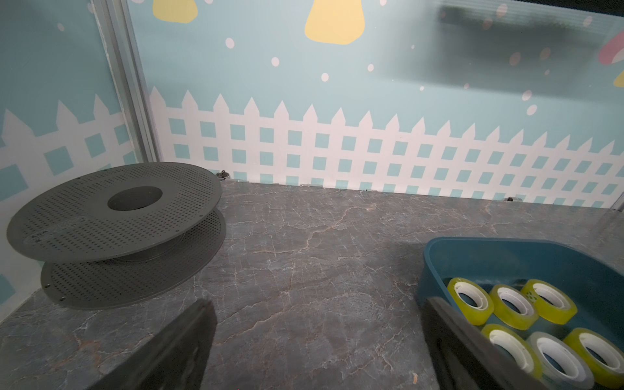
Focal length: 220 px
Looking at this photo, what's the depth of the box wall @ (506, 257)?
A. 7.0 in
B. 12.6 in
B.
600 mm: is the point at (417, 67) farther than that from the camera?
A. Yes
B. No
B.
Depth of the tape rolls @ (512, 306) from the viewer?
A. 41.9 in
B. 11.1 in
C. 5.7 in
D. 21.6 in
B.
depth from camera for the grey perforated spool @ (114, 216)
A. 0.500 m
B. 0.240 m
B.
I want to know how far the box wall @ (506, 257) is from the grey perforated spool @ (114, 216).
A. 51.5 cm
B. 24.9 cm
A.
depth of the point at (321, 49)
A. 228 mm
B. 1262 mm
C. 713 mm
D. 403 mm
D.
